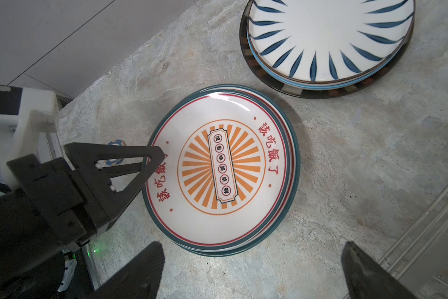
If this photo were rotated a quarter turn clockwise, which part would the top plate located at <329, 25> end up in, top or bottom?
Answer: Bottom
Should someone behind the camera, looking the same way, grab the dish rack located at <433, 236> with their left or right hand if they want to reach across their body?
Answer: Left
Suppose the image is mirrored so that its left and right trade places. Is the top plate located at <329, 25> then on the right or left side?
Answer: Left
